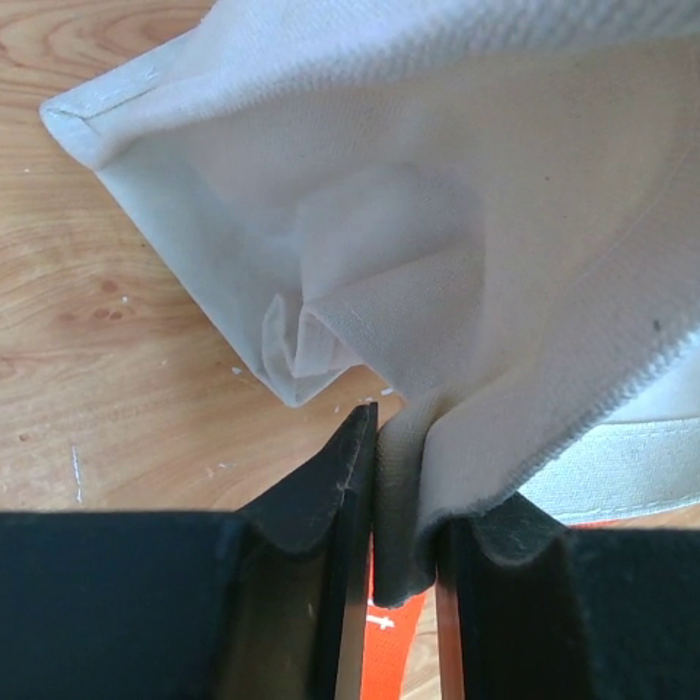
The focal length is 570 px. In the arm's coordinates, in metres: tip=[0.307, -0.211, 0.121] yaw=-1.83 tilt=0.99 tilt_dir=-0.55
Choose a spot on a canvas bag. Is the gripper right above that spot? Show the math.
Canvas bag: pixel (515, 234)
Where the gripper would land: (305, 407)
Offset right in the image ≈ 0.005 m
Offset up in the image ≈ 0.042 m
Image right, in the arm's axes = (cos(yaw), sin(yaw)) = (cos(-1.83), sin(-1.83)) = (-0.256, -0.967)
Image up, in the arm's axes = (-sin(yaw), cos(yaw)) = (0.967, -0.256)
Move = offset right × image right + offset up × image up = 0.005 × (-0.256, -0.967) + 0.042 × (0.967, -0.256) = (0.039, -0.016) m
Goal = tip + move = (0.307, -0.211) + (0.039, -0.016) = (0.346, -0.227) m
Distance to move = √(0.039² + (-0.016)²) = 0.042 m
Lined up (within 0.02 m)? 0.042 ≥ 0.02, so no
